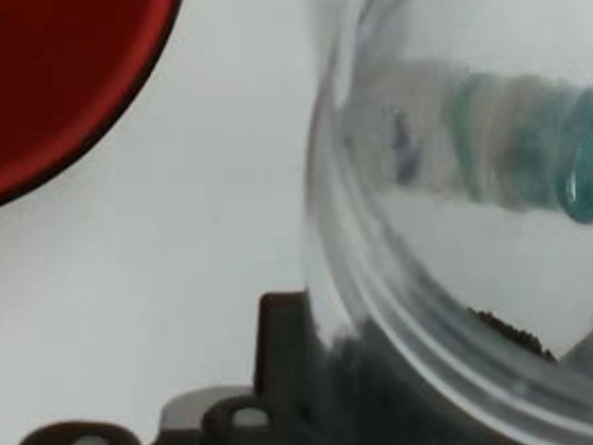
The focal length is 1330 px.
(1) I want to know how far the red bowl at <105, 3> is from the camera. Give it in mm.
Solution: 336
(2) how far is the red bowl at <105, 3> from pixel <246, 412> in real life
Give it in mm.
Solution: 209
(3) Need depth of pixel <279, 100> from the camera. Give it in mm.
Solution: 440
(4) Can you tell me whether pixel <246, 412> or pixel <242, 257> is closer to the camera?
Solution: pixel <246, 412>
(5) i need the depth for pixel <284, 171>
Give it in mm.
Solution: 446
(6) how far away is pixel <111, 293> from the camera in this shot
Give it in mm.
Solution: 407
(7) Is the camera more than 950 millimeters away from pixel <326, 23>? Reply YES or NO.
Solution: NO
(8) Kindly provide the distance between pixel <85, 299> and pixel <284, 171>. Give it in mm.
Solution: 84
